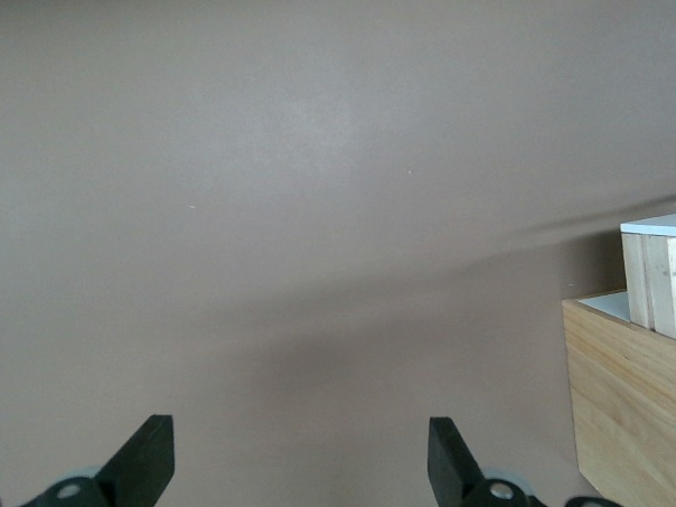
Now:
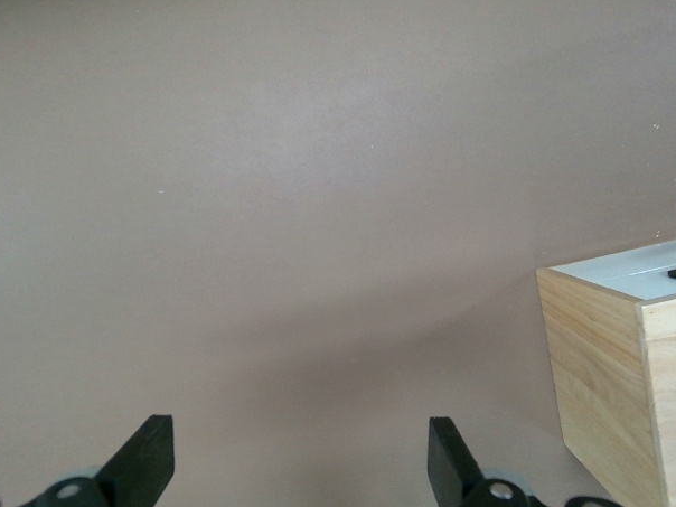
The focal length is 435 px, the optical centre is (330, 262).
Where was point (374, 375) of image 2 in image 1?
[398, 398]
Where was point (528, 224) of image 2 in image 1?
[558, 256]
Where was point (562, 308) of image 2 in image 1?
[590, 341]
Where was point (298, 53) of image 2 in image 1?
[343, 73]
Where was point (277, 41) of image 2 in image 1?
[322, 61]
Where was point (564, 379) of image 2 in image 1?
[585, 410]
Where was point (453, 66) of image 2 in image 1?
[497, 97]
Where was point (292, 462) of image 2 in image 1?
[311, 481]
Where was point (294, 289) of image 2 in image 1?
[324, 310]
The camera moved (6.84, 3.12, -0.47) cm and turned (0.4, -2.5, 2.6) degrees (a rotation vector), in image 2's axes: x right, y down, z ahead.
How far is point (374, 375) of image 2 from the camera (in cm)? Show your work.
Same point in image 1: (398, 398)
Lens distortion: small
Corrected for the turn = (398, 398) rotated by (-0.4, 2.5, -2.6) degrees = (424, 399)
Disparity in x = 424 - 374 = 50 px
Pixels from centre = 424 - 330 = 94 px
Depth = (focal length * move right - pixels from centre * move ahead) / disparity = (435 * 6.84 - 94 * (-0.47)) / 50 = (2975.4 - (-44.18)) / 50 = 3019.58 / 50 = 60.4 cm
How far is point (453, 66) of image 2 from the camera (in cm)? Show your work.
Same point in image 1: (497, 97)
Lens distortion: small
Corrected for the turn = (497, 97) rotated by (-0.4, 2.5, -2.6) degrees = (511, 90)
Disparity in x = 511 - 453 = 58 px
Pixels from centre = 511 - 330 = 181 px
Depth = (focal length * move right - pixels from centre * move ahead) / disparity = (435 * 6.84 - 181 * (-0.47)) / 58 = (2975.4 - (-85.07)) / 58 = 3060.47 / 58 = 52.8 cm
